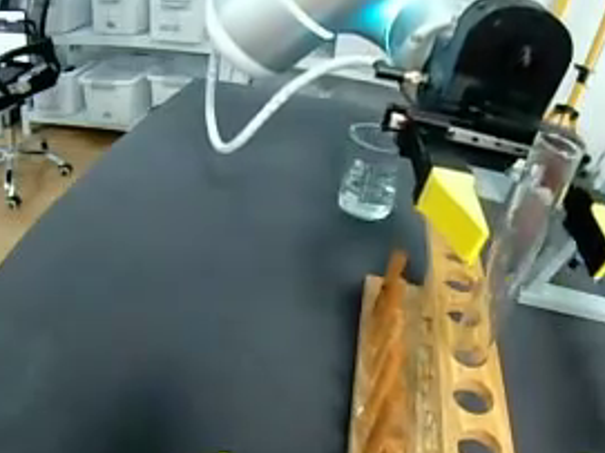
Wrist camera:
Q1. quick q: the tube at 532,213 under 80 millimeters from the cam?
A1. no

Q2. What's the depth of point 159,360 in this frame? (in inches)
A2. 12.1 inches

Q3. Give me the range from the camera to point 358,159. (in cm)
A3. 45.0 centimeters

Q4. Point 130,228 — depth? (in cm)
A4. 42.4 centimeters

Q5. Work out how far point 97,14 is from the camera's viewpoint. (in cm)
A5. 184.8 centimeters

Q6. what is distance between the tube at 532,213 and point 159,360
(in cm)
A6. 25.2 centimeters

